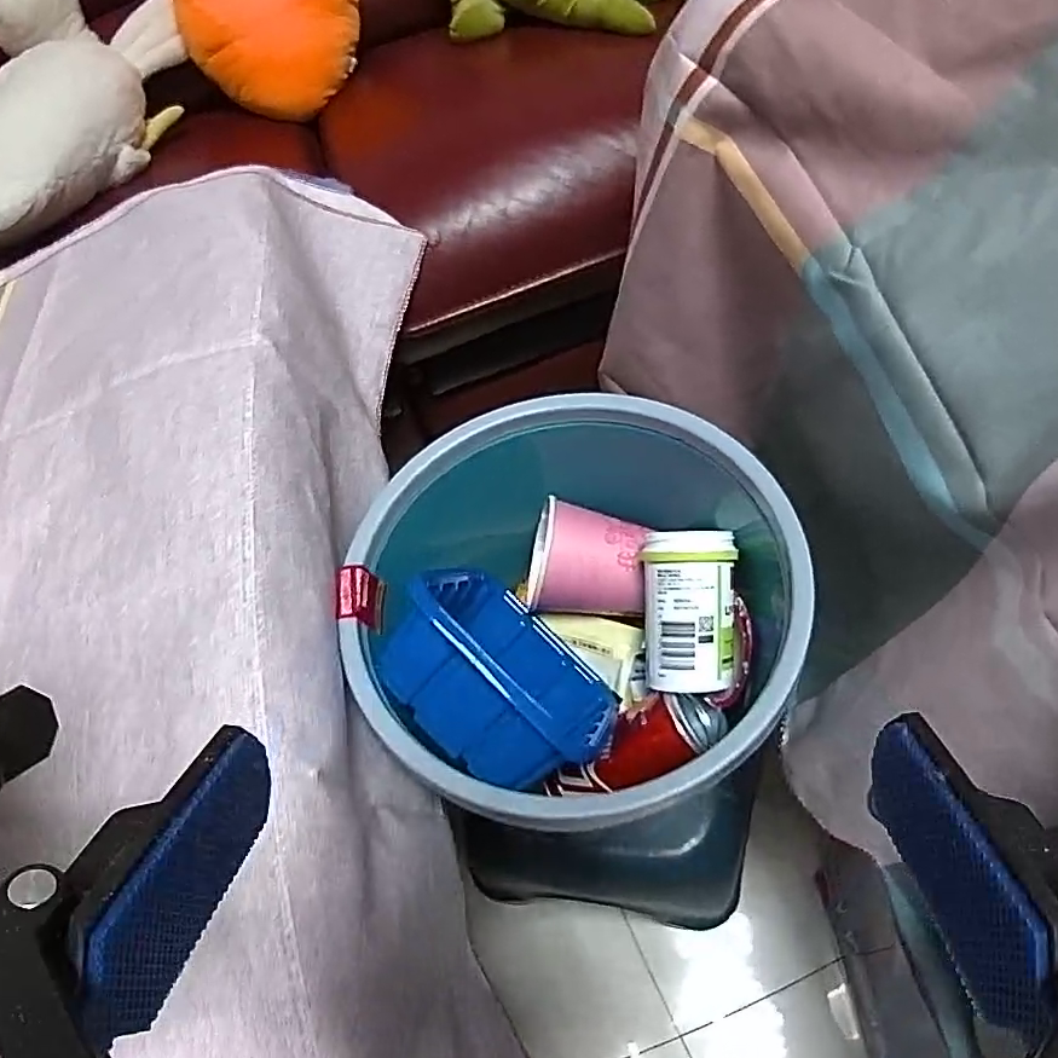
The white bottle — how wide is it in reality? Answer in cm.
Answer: Somewhere near 5.6 centimeters.
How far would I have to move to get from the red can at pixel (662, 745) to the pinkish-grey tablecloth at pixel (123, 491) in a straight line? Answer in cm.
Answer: My estimate is 31.7 centimeters.
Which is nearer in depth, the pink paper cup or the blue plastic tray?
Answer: Closer: the blue plastic tray
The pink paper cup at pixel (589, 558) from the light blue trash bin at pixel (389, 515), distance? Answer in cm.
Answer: roughly 11.8 centimeters
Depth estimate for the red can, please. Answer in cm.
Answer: Roughly 38.7 centimeters.
